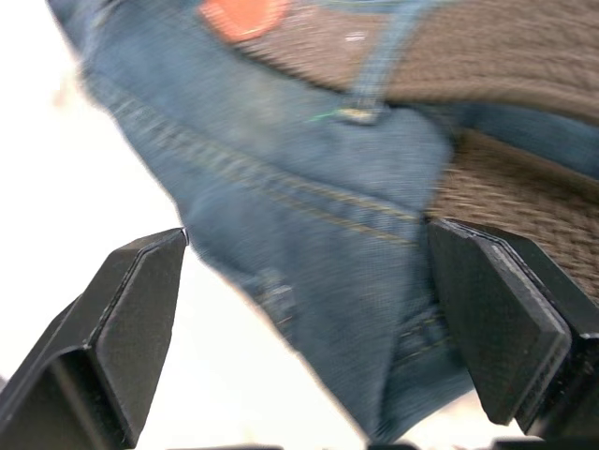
The straight-line distance between the surface at 188,181 and the surface at 422,91 is 10 cm.
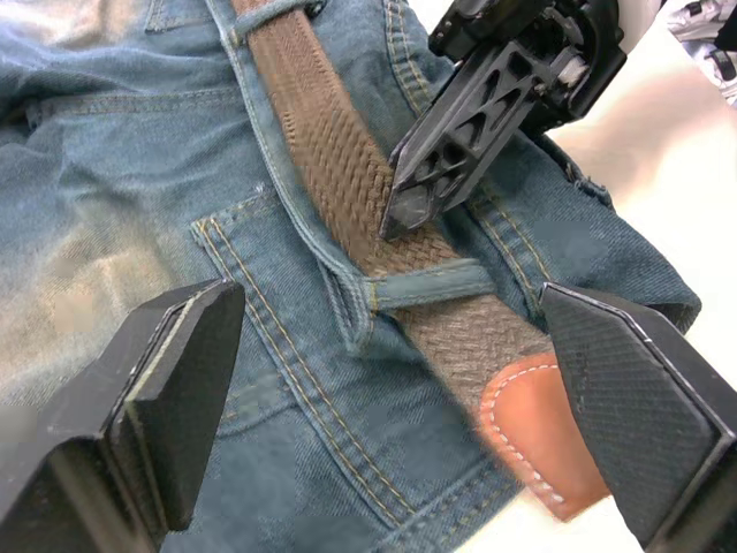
The straight-line distance between the surface at 668,141 and the surface at 139,519 is 24 cm.
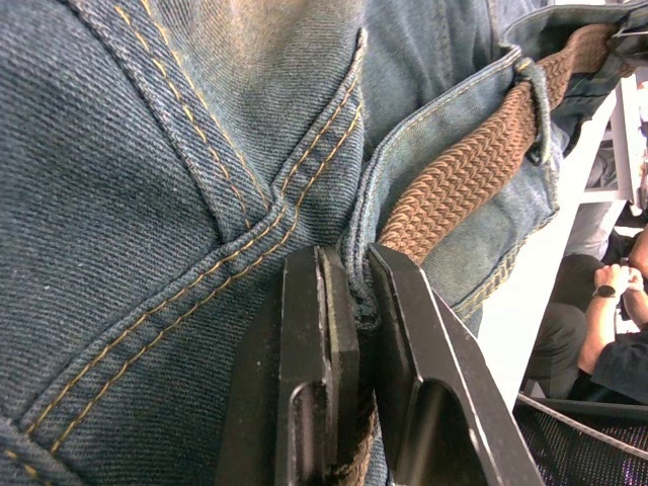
The straight-line distance between the surface at 248,217 and the surface at 540,146 is 13 cm.
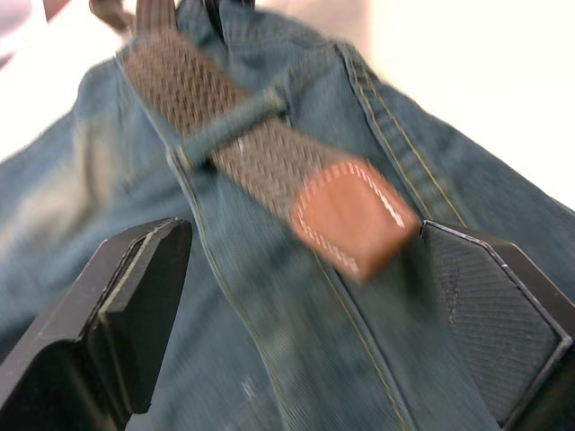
The straight-line distance between the surface at 362,239 and the surface at 369,400 is 5 cm.
